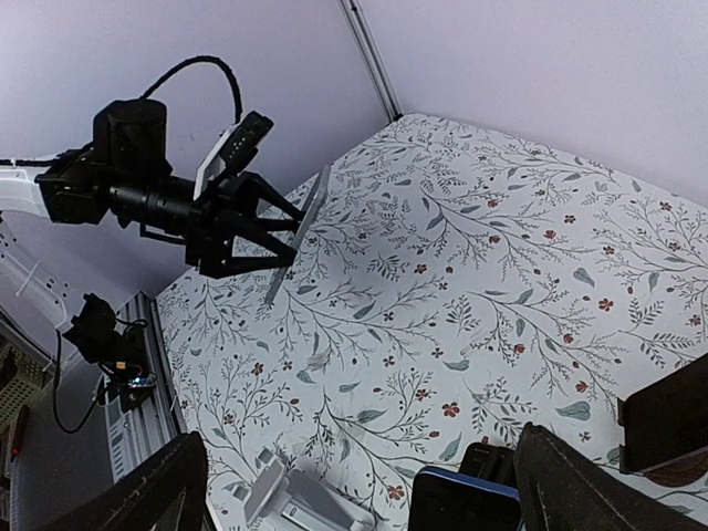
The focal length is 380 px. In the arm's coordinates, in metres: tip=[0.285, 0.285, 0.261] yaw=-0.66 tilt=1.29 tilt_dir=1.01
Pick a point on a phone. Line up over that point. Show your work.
Phone: pixel (450, 500)
Going straight down, the gripper lands at: (448, 519)
Offset right in the image ≈ 0.004 m
Offset up in the image ≈ 0.009 m
Image right, in the arm's axes = (cos(yaw), sin(yaw)) = (cos(-0.66), sin(-0.66)) = (0.790, -0.613)
Image up, in the arm's axes = (-sin(yaw), cos(yaw)) = (0.613, 0.790)
Move = offset right · image right + offset up · image up = 0.004 · (0.790, -0.613) + 0.009 · (0.613, 0.790) = (0.009, 0.005) m
Target = tip + move = (0.285, 0.285) + (0.009, 0.005) = (0.294, 0.290) m
Distance to move = √(0.009² + 0.005²) = 0.010 m
Lined up before the move (within 0.02 m)? 0.010 < 0.02, so yes
